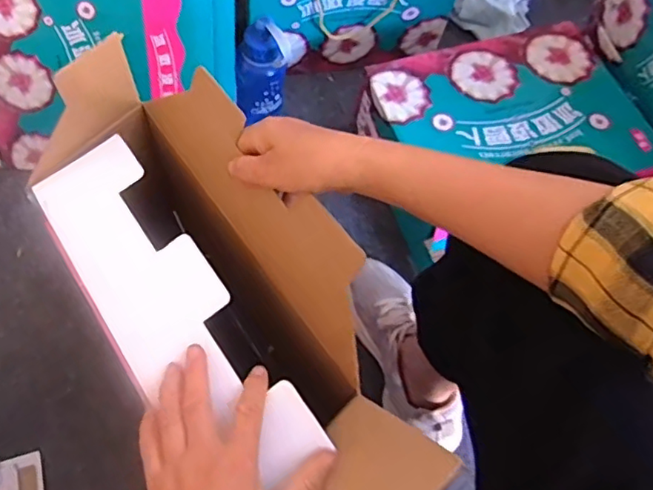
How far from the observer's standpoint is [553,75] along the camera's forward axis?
89.2 centimetres

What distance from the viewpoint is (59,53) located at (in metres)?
0.748

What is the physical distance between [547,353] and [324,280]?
6.77 inches

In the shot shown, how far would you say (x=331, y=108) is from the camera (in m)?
0.988

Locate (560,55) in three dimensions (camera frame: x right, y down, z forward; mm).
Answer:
(339, -290, 902)

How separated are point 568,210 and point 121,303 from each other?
0.319 metres

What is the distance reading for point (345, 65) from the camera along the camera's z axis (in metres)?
1.029

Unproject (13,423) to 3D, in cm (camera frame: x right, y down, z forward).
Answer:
(-42.1, 24.0, 72.7)

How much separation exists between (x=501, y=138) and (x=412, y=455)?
22.09 inches

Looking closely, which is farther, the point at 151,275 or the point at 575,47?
the point at 575,47

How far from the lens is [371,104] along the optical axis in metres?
0.872

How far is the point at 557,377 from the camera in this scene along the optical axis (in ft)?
1.533

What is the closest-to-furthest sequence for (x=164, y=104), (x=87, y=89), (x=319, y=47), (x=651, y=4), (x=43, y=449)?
(x=87, y=89) < (x=164, y=104) < (x=43, y=449) < (x=651, y=4) < (x=319, y=47)

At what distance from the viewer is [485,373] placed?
0.499m

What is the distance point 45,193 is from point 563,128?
2.301 ft

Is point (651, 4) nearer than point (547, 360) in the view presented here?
No

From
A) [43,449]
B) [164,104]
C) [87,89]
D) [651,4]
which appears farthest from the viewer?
[651,4]

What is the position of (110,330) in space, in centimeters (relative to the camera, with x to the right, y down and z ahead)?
(-17.3, 6.7, 43.7)

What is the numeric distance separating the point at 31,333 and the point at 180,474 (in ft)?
1.705

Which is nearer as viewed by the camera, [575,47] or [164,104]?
[164,104]

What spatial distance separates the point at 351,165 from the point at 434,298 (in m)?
0.183

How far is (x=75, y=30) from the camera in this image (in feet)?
2.401

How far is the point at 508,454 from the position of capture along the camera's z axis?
493 mm
